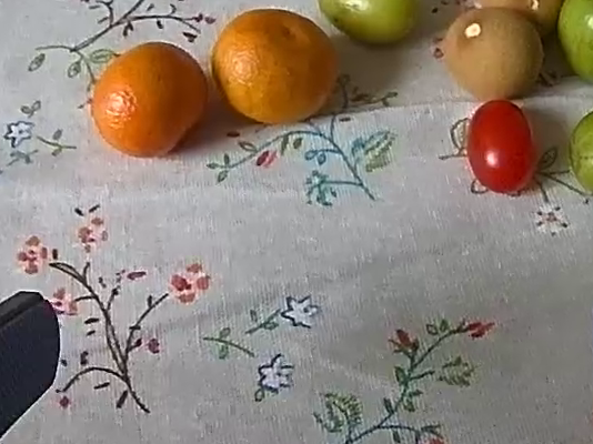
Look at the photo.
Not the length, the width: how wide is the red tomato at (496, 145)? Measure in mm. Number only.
18

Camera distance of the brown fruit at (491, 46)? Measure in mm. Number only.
227

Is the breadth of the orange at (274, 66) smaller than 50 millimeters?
Yes.

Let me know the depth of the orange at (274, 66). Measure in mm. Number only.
221

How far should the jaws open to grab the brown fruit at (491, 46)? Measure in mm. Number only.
28

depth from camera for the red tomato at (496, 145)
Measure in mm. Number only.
218

